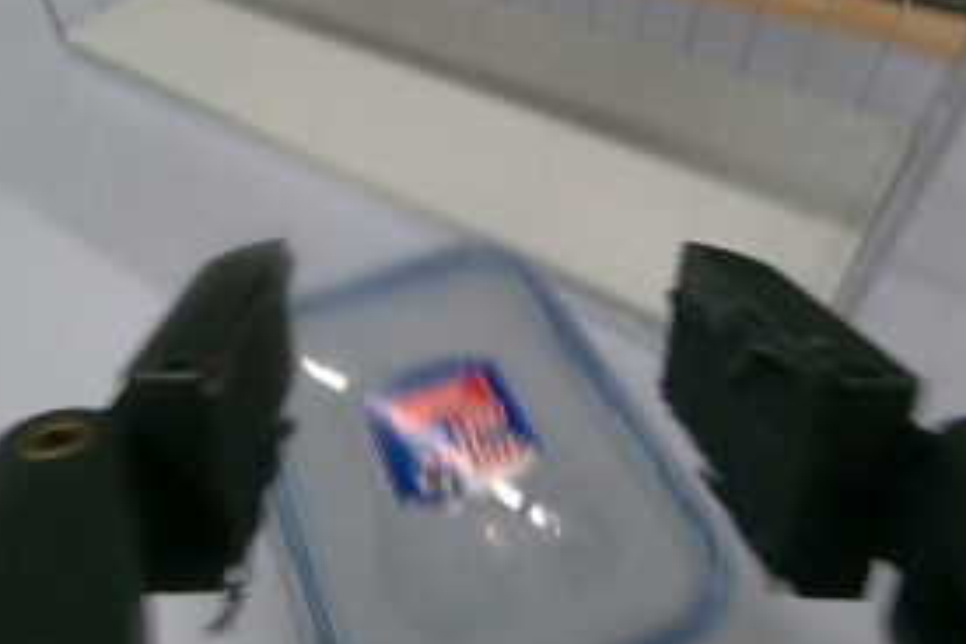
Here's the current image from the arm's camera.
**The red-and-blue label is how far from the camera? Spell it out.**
one hundred eighty-five millimetres

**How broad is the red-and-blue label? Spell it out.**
thirty-five millimetres

